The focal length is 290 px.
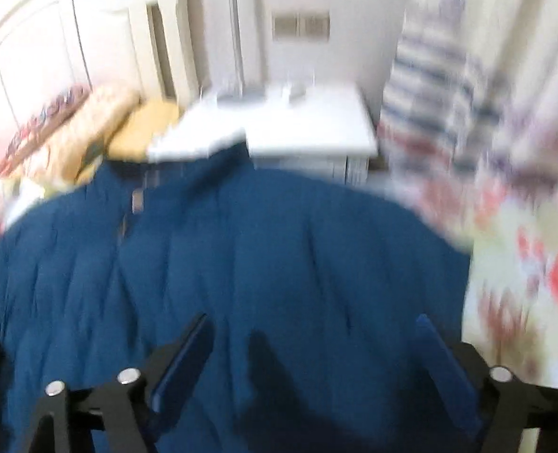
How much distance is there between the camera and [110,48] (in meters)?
0.774

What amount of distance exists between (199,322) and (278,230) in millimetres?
112

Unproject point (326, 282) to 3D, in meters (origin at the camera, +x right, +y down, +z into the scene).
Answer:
(0.027, 0.032, 0.162)

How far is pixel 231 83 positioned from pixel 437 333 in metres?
0.993

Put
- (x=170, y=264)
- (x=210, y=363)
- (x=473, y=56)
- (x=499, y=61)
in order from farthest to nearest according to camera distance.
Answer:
(x=473, y=56), (x=499, y=61), (x=170, y=264), (x=210, y=363)

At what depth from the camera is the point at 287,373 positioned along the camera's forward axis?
133mm

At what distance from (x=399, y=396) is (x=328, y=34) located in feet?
3.093

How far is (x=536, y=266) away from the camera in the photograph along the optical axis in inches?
7.70

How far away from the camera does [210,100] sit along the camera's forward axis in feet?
2.822

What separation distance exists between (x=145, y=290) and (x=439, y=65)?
65.8 cm

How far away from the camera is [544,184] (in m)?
0.251

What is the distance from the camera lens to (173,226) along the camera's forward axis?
0.761 feet

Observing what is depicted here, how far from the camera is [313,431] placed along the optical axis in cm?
11.3

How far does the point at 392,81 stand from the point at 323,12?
352 mm

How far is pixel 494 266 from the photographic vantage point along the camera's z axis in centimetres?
20.4

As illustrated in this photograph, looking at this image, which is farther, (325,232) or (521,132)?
(521,132)

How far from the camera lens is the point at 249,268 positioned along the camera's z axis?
18.1cm

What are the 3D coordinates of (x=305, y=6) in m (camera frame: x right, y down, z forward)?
(0.054, -0.669, 0.701)

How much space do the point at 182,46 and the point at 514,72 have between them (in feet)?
2.905

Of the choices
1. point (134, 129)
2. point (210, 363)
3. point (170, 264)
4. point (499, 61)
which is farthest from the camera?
point (134, 129)

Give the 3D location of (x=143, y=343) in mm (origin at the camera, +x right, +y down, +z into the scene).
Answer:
(-82, 67, 150)

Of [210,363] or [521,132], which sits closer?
[210,363]

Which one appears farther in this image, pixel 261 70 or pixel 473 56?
pixel 261 70
